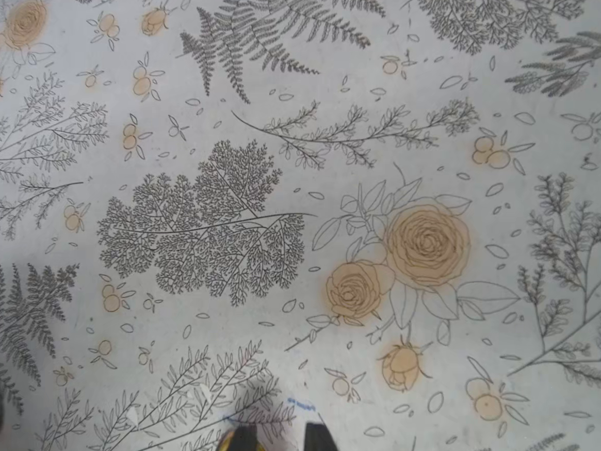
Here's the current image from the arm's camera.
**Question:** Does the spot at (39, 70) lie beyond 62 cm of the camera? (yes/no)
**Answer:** No

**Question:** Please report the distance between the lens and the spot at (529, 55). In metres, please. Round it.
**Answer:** 0.18 m

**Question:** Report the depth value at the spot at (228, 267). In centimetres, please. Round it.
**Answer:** 19 cm

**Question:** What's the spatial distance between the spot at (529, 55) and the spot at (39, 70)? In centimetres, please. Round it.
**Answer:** 31 cm

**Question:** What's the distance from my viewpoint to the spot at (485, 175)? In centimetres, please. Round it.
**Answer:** 17 cm

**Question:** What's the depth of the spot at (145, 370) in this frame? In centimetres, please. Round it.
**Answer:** 18 cm

